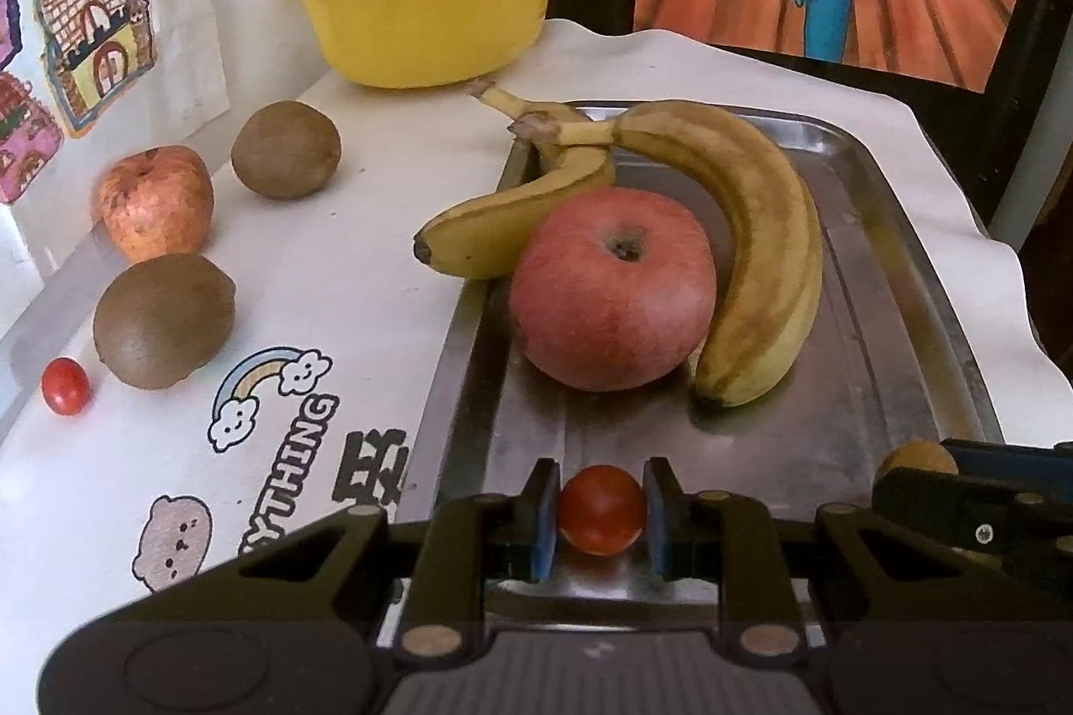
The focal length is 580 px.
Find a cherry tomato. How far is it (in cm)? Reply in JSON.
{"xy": [602, 510], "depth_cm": 13.7}
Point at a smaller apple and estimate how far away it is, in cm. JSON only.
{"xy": [157, 203], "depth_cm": 20.7}
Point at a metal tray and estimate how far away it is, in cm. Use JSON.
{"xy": [893, 293], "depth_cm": 24.3}
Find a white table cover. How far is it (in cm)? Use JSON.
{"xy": [349, 277], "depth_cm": 24.0}
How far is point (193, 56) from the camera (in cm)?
25.8
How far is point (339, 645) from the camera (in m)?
0.055
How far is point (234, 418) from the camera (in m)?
0.185
